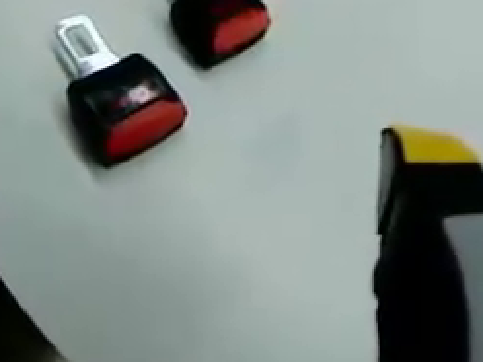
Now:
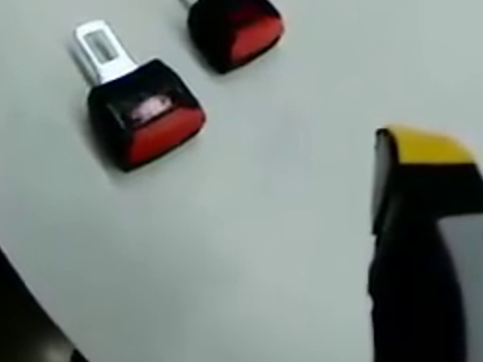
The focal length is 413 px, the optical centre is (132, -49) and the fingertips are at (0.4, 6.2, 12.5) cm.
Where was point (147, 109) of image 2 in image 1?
[126, 104]
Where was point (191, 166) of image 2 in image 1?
[176, 162]
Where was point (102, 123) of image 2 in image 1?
[81, 118]
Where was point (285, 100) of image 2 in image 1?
[274, 94]
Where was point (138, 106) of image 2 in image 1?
[118, 100]
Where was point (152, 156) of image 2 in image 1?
[133, 151]
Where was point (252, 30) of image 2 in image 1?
[235, 22]
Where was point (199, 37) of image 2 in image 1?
[182, 32]
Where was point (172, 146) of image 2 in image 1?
[154, 142]
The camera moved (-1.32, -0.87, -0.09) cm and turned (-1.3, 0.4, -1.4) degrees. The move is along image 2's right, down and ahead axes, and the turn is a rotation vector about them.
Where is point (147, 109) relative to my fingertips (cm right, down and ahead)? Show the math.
In image 1: (126, 104)
Lens distortion: small
Without the rotation = (126, 104) rotated by (1.3, -0.4, 1.4) degrees = (120, 93)
Shift in x = 120 - 147 = -27 px
Pixels from centre = 120 - 132 = -12 px
Depth = (focal length · move right - pixels from centre · move ahead) / shift = (413 · (-1.32) - (-12) · (-0.09)) / (-27) = (-545.16 - 1.08) / (-27) = -546.24 / (-27) = 20.2 cm
Right of the camera ≈ 0.7 cm
Down from the camera ≈ 8.2 cm
Offset = (right, down, depth) - fingertips = (0.7, 8.2, 20.2) - (0.4, 6.2, 12.5) = (0.3, 2.0, 7.7) cm
Between the fingers? no
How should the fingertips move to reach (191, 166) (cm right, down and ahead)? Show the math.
In image 1: (176, 162)
Lens distortion: too large to triangulate
Estimated depth ≈ 20.0 cm
Right of the camera ≈ 3.2 cm
Down from the camera ≈ 11.6 cm
Offset = (right, down, depth) - fingertips = (3.2, 11.6, 20.0) - (0.4, 6.2, 12.5) = (2.8, 5.4, 7.5) cm
Between the fingers? no
